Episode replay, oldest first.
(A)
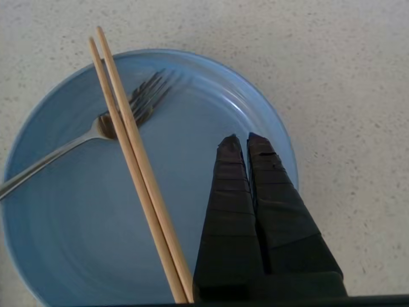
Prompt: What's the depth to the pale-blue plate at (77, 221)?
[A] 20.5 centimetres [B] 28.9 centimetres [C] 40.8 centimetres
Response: [A] 20.5 centimetres

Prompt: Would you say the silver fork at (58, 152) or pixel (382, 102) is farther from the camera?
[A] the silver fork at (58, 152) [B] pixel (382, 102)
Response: [B] pixel (382, 102)

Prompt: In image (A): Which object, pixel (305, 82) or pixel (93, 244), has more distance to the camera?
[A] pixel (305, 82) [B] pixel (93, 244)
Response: [A] pixel (305, 82)

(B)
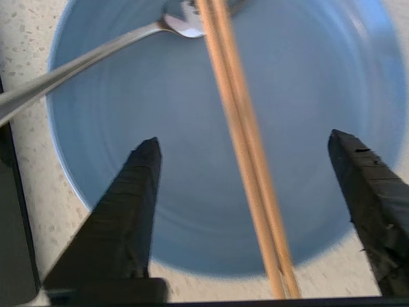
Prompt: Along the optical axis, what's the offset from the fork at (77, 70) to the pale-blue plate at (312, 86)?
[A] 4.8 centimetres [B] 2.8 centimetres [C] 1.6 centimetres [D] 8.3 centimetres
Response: [B] 2.8 centimetres

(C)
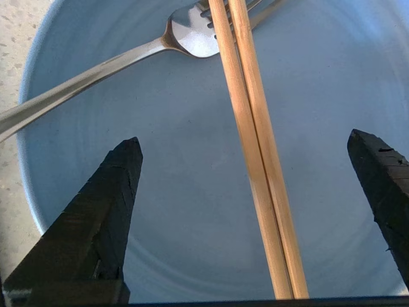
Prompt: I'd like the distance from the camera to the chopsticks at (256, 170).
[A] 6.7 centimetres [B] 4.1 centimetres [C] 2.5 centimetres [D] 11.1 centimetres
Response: [D] 11.1 centimetres

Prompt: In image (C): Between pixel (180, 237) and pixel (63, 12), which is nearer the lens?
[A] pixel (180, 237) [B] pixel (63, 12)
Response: [B] pixel (63, 12)

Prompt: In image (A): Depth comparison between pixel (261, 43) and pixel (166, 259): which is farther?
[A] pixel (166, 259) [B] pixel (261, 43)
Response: [B] pixel (261, 43)

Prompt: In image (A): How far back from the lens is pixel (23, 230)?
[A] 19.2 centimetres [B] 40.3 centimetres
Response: [A] 19.2 centimetres

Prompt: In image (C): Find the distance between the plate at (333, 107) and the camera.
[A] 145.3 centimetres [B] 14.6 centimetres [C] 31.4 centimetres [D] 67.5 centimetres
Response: [B] 14.6 centimetres

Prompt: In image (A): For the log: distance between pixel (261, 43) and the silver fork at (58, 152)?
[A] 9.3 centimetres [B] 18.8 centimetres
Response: [B] 18.8 centimetres

